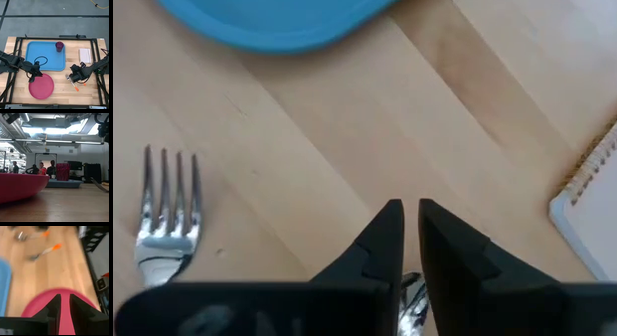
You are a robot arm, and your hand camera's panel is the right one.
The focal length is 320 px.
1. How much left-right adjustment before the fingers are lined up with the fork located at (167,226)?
11.5 cm to the left, approximately.
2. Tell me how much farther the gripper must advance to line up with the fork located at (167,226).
About 3.6 cm, forward only.
